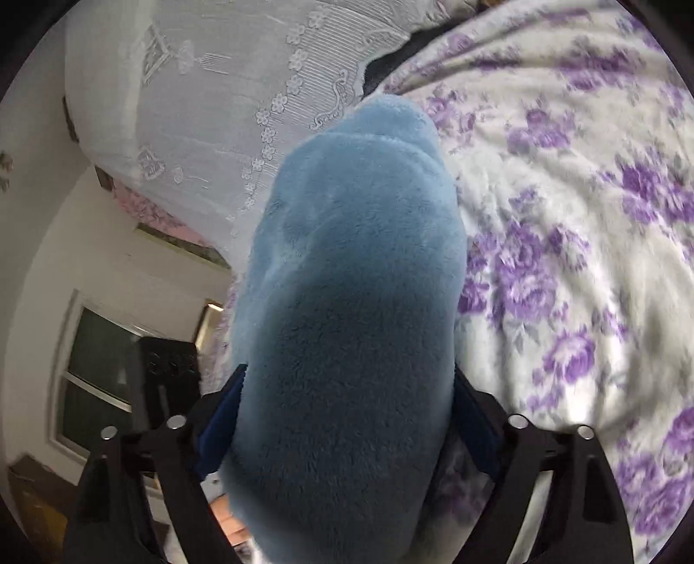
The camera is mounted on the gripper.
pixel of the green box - green box not visible
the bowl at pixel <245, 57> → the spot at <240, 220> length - not visible
